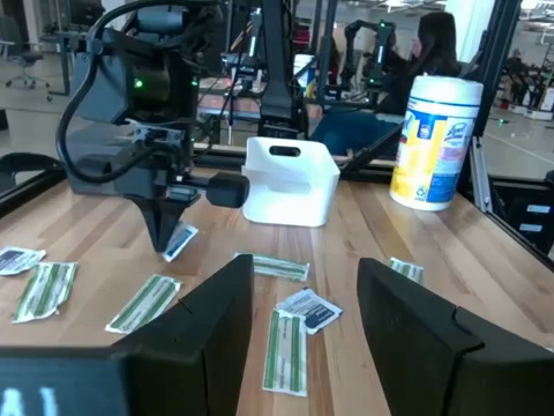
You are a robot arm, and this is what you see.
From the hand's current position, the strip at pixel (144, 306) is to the left.
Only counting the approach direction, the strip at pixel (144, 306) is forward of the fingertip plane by 21 cm.
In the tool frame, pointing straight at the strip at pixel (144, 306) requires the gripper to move down.
